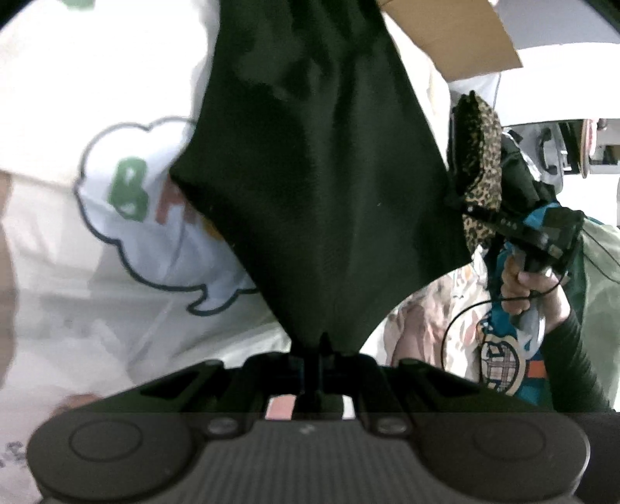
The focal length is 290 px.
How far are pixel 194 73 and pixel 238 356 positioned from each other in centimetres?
22.2

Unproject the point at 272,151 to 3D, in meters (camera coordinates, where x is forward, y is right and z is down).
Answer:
(0.188, -0.020, -0.086)

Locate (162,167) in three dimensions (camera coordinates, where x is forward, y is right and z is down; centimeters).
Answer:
(16.6, -9.0, -7.0)

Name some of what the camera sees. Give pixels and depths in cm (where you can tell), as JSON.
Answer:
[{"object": "white printed shirt", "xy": [116, 193], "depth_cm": 14.7}, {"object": "black garment", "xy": [321, 186]}]

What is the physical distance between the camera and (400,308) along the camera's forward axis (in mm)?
374

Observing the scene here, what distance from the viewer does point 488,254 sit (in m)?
0.59

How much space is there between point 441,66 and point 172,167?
544 millimetres

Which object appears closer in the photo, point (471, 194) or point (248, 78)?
point (248, 78)

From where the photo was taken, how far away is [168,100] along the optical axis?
0.16 meters

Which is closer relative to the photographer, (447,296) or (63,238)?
(63,238)

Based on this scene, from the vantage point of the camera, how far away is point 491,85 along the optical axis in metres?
0.41

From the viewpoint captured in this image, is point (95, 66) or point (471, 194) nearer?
point (95, 66)

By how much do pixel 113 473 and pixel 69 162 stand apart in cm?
17.2

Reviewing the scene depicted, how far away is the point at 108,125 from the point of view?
0.452 feet

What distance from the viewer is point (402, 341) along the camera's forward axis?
37.2 cm

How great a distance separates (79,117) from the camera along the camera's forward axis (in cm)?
12.4

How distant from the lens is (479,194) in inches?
17.26

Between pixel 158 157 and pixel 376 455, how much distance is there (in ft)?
0.64
